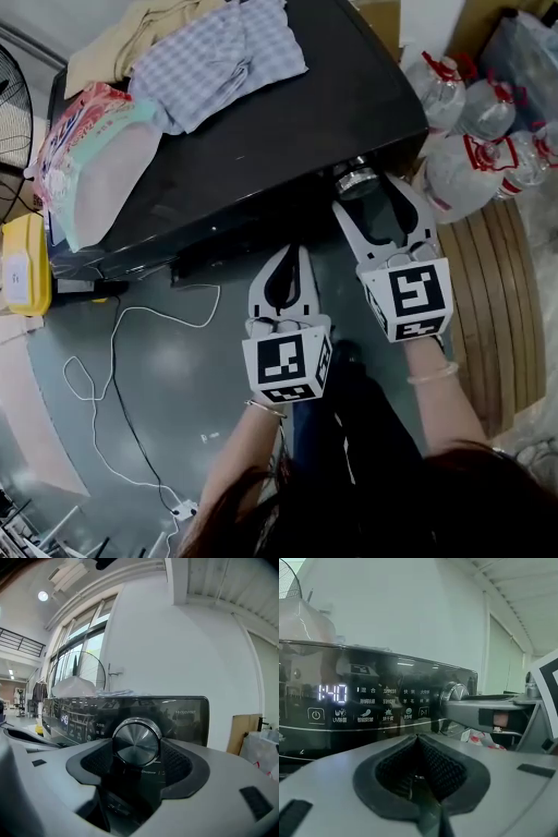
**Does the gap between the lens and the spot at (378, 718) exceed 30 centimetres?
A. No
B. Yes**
A. No

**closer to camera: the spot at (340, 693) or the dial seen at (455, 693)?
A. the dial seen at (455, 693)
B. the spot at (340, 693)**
B. the spot at (340, 693)

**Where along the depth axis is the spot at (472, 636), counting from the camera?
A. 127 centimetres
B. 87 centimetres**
A. 127 centimetres

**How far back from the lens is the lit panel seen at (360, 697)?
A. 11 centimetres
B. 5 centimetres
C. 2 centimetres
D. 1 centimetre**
A. 11 centimetres

